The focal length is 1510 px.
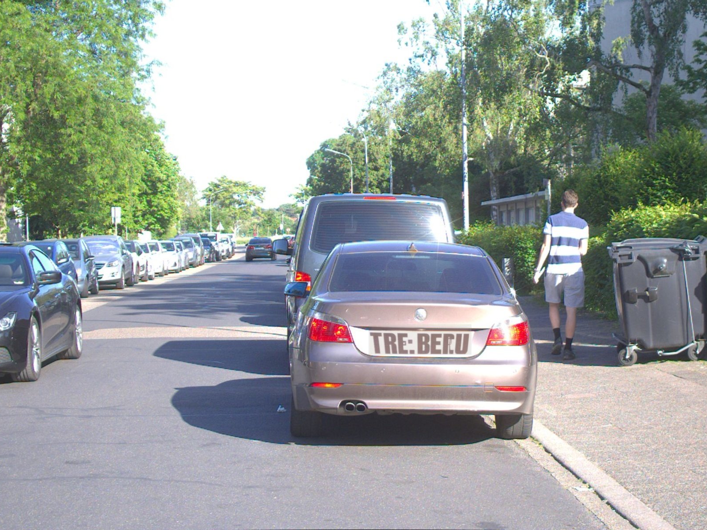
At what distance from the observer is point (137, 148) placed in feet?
241

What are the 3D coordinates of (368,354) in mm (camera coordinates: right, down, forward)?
(105, 609, 10348)

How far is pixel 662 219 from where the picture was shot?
2058cm

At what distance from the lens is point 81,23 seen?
7128cm

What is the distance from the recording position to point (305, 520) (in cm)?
811

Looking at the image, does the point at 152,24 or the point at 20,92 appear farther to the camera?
the point at 152,24

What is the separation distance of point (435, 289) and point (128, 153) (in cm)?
6344

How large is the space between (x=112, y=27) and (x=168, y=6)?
3.59 metres

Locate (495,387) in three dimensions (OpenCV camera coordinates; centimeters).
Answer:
(96, 83, 1029)

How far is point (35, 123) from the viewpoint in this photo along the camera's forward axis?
70663 millimetres

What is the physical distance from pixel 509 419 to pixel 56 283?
7.86 meters

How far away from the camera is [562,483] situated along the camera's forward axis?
9364 millimetres

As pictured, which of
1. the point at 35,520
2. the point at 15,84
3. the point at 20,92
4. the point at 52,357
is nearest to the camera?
the point at 35,520

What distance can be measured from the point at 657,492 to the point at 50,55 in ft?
211

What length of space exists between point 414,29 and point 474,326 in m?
64.8

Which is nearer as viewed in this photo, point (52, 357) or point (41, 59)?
point (52, 357)

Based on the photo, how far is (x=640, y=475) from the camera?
31.2ft

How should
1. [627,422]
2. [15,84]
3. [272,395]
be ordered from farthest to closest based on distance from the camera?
[15,84], [272,395], [627,422]

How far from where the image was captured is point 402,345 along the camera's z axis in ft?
34.1

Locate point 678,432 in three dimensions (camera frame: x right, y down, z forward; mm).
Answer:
(2438, 1245, 11339)

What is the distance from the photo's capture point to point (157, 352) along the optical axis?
63.5ft

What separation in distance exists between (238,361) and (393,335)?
8075 mm

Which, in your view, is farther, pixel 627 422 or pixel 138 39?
pixel 138 39
